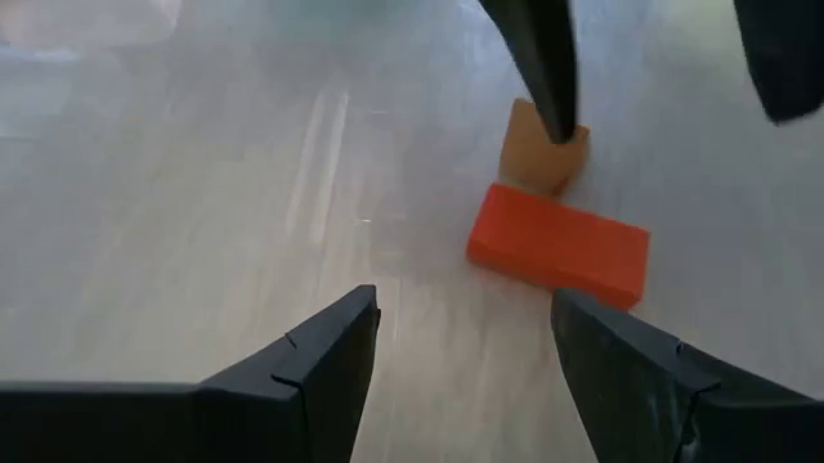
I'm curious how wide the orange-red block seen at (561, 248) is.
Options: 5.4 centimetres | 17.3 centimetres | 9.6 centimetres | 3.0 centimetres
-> 3.0 centimetres
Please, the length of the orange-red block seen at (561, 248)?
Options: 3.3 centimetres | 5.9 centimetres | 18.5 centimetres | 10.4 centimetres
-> 5.9 centimetres
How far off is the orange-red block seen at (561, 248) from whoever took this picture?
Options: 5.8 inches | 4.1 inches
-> 5.8 inches
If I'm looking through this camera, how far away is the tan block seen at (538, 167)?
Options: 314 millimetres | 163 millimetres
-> 163 millimetres
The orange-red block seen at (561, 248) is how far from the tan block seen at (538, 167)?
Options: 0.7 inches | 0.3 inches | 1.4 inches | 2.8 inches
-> 1.4 inches
